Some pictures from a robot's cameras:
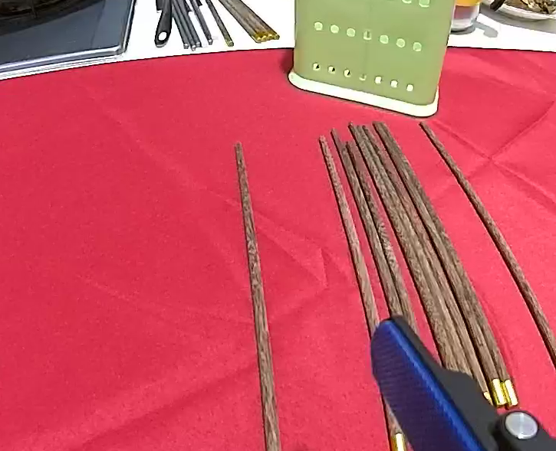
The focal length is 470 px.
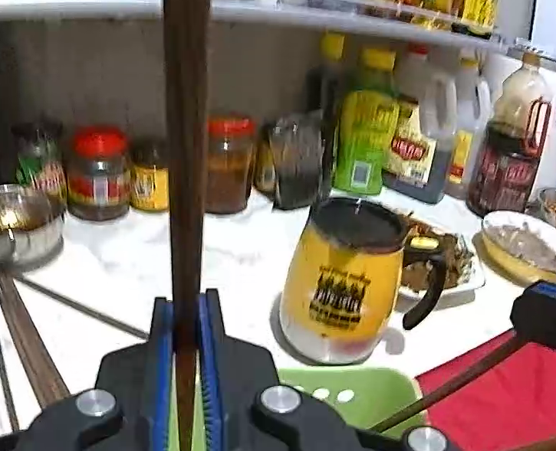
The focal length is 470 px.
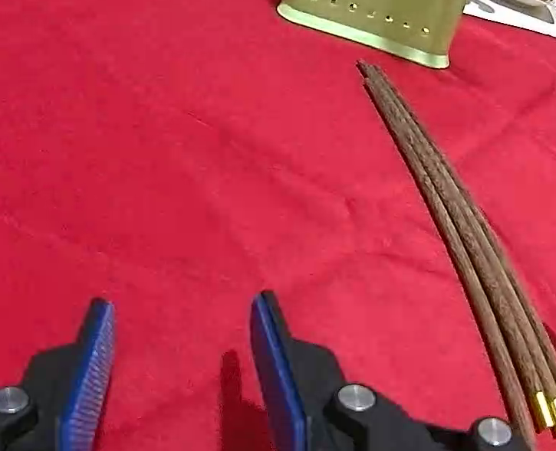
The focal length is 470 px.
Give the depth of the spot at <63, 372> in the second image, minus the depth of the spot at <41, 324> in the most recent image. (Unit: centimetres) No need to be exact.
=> 21 centimeters
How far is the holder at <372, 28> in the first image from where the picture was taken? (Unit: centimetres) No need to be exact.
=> 36 centimeters
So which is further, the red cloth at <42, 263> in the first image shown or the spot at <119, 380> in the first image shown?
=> the red cloth at <42, 263> in the first image shown
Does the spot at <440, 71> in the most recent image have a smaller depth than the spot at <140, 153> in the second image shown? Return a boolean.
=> true
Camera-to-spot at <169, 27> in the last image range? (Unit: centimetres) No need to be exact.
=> 29 centimeters
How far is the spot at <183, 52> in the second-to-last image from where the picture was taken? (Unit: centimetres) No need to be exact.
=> 6 centimeters
